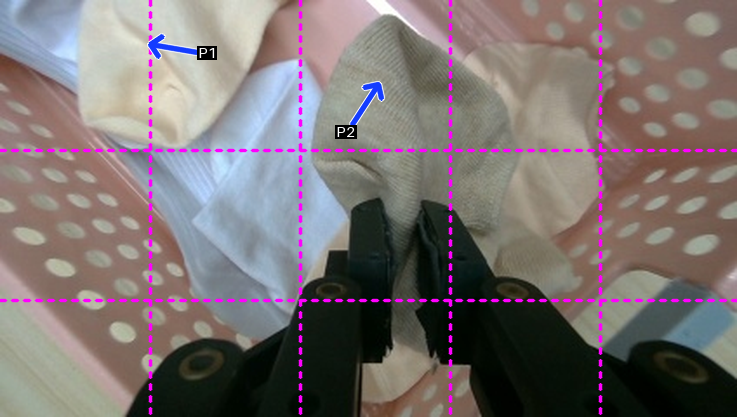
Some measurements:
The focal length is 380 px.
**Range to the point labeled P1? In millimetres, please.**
158 mm

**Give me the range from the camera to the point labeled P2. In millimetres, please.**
104 mm

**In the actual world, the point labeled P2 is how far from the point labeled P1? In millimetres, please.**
114 mm

